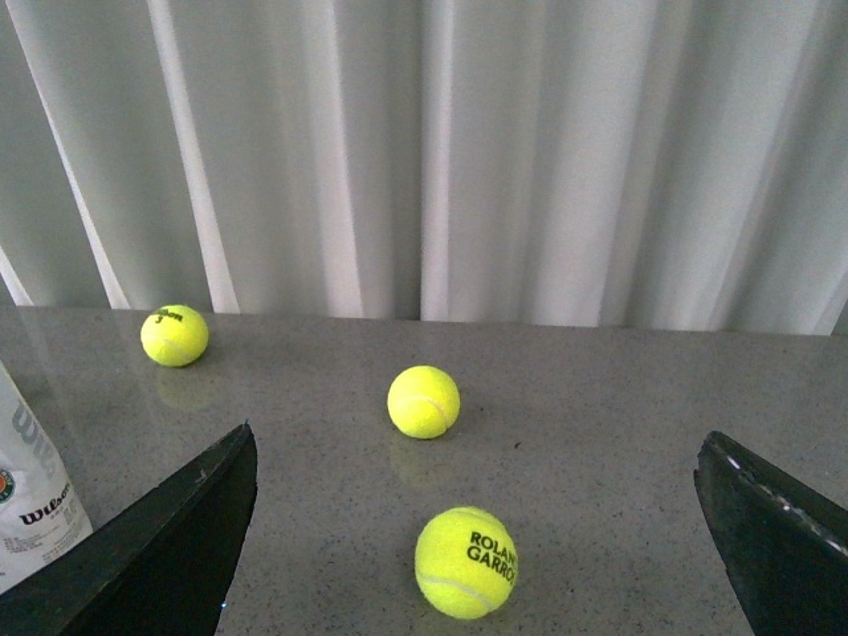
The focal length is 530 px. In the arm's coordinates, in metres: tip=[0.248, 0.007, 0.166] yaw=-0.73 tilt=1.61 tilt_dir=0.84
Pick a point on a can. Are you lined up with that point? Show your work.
Can: pixel (27, 492)
Spot straight below the gripper: below the image
Error right in the image ≈ -0.245 m
Error up in the image ≈ 0.147 m
Image right, in the arm's axes = (cos(yaw), sin(yaw)) = (cos(-0.73), sin(-0.73)) = (0.745, -0.667)
Image up, in the arm's axes = (-sin(yaw), cos(yaw)) = (0.667, 0.745)
Move = error right × image right + error up × image up = -0.245 × (0.745, -0.667) + 0.147 × (0.667, 0.745) = (-0.084, 0.273) m
New position = tip + move = (0.248, 0.007) + (-0.084, 0.273) = (0.164, 0.280) m
Distance to move = √((-0.084)² + 0.273²) = 0.286 m
Lined up (within 0.02 m)? 0.286 ≥ 0.02, so no
